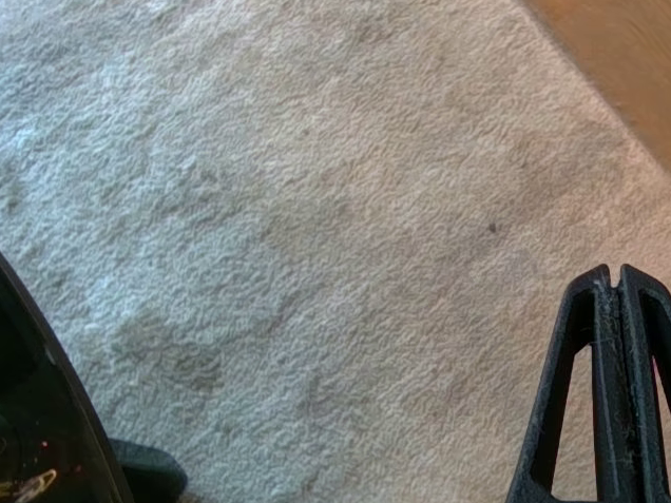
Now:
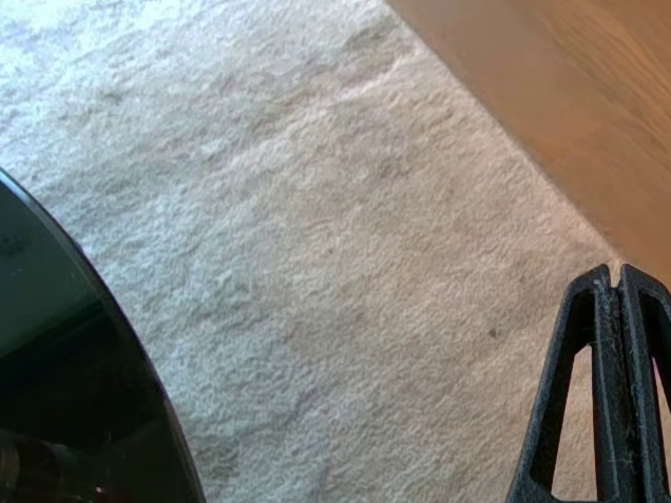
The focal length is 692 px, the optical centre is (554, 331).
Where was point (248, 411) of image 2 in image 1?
[227, 317]
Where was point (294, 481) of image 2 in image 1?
[283, 392]
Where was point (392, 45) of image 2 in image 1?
out of view
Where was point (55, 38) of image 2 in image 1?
out of view
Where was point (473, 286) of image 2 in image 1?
[468, 173]
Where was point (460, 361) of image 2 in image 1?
[456, 259]
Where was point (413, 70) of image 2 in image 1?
out of view
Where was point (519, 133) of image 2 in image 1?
out of view
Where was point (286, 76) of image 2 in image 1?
out of view
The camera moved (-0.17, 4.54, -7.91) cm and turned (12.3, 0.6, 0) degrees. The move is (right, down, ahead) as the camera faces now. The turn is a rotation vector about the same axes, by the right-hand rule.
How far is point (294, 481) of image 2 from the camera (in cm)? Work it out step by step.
In image 1: (283, 392)
Lens distortion: small
Corrected for the turn = (283, 392) rotated by (-12.3, -0.6, 0) degrees = (263, 548)
Shift in y = 548 - 481 = 67 px
Pixels from centre = 548 - 331 = 217 px
Depth = (focal length * move down - pixels from centre * move ahead) / shift = (692 * 4.54 - 217 * (-7.91)) / 67 = (3141.68 - (-1716.47)) / 67 = 4858.15 / 67 = 72.5 cm
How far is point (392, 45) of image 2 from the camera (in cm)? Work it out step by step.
In image 1: out of view, so can't triangulate
Depth by eye ≈ 98.0 cm
